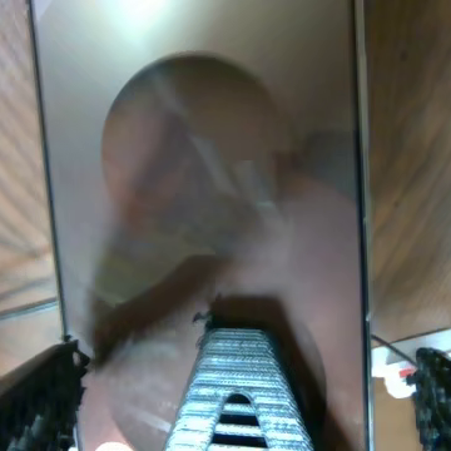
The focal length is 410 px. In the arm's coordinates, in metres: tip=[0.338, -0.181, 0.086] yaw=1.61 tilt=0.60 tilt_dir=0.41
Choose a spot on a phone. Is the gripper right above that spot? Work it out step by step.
Phone: at (203, 236)
Going straight down, the gripper lands at: (255, 370)
Error right in the picture ≈ -0.005 m
Error up in the picture ≈ 0.017 m
Picture right, in the arm's axes = (cos(yaw), sin(yaw)) = (cos(1.61), sin(1.61)) = (-0.039, 0.999)
Picture up, in the arm's axes = (-sin(yaw), cos(yaw)) = (-0.999, -0.039)
Move = error right × picture right + error up × picture up = -0.005 × (-0.039, 0.999) + 0.017 × (-0.999, -0.039) = (-0.017, -0.006) m
New position = tip + move = (0.338, -0.181) + (-0.017, -0.006) = (0.321, -0.187) m
Distance to move = √((-0.017)² + (-0.006)²) = 0.018 m
Lined up (within 0.02 m)? 0.018 < 0.02, so yes
